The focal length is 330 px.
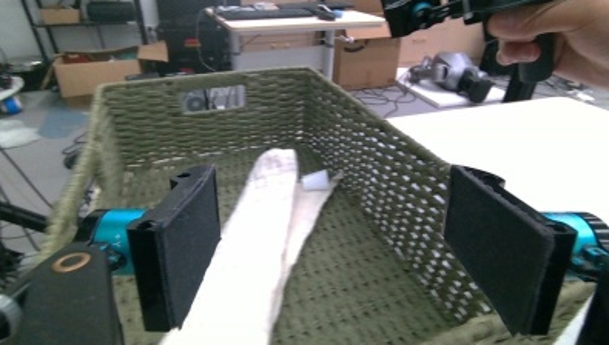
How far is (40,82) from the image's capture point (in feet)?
8.00

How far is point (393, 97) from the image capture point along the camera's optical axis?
2481mm

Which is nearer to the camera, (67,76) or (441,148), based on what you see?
(441,148)

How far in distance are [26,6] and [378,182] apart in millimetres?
3088

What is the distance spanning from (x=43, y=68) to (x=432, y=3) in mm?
3022

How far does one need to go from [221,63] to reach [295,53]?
31.14 inches

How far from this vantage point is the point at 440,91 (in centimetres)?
254.2

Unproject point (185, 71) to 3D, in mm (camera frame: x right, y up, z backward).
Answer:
(-911, 775, -2526)

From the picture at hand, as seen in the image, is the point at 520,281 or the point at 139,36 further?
the point at 139,36

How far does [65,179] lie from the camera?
1565mm

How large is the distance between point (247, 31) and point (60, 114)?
157.9 cm

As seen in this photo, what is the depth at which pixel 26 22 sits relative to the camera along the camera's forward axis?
7.762 feet

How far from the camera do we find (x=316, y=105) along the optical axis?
1.415 feet

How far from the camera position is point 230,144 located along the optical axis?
18.33 inches

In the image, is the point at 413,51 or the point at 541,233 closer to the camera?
the point at 541,233

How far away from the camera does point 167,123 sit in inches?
16.51

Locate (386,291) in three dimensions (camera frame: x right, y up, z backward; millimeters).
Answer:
(69, -101, -285)

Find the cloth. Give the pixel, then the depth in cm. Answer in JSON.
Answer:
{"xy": [258, 231], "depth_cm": 30.5}
